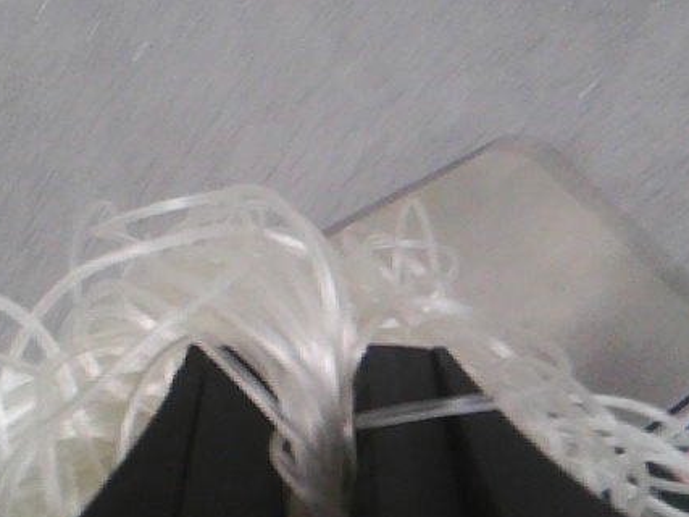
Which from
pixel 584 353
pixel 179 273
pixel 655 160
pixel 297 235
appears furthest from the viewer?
pixel 655 160

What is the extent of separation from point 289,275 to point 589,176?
0.332 meters

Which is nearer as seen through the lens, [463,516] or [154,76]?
[463,516]

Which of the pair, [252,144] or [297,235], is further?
[252,144]

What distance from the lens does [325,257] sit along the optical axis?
5.97 inches

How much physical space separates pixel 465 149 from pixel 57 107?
242 mm

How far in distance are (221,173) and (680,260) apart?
0.242 meters

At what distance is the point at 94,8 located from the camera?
0.523 meters

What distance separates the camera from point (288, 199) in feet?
1.390

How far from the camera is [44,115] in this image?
0.460 meters

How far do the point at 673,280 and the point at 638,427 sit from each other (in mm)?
98

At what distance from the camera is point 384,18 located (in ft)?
1.723

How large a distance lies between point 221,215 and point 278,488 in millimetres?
336

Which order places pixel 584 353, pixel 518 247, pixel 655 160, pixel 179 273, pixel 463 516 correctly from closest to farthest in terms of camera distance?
pixel 463 516, pixel 179 273, pixel 584 353, pixel 518 247, pixel 655 160

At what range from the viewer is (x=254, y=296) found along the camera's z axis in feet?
0.440

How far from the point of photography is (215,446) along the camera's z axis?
9.0 cm

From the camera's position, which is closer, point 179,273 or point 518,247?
point 179,273

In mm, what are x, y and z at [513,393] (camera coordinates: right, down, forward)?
(57, 45, 272)

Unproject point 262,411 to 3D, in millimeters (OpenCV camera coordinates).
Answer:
(-10, 19, 100)

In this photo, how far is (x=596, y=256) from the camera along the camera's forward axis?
40.1 cm

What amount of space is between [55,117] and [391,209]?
0.684 ft

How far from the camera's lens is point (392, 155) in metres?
0.445

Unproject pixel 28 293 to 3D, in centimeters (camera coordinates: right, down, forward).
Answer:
(-15.4, 1.7, 38.3)
